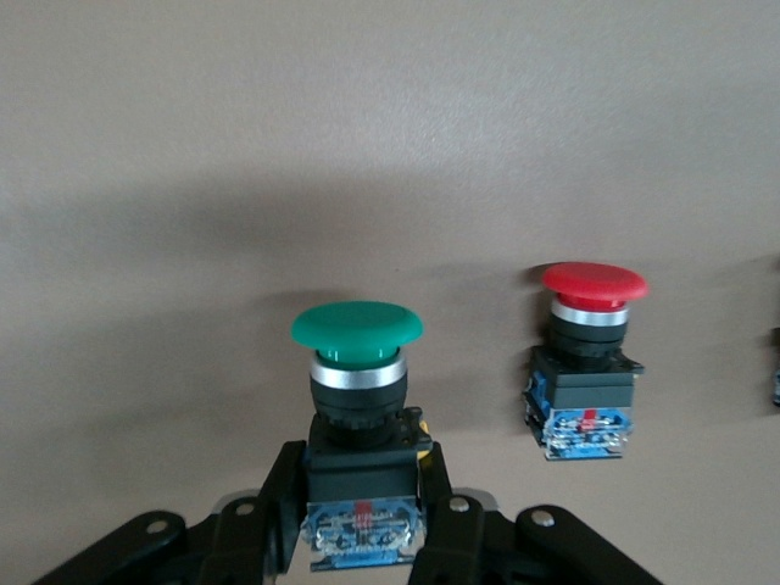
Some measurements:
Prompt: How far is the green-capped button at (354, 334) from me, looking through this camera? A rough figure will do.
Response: 0.13 m, roughly.

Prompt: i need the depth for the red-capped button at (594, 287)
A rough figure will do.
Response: Estimated at 0.17 m.

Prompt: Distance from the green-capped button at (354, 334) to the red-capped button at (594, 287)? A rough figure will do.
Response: Roughly 0.09 m.

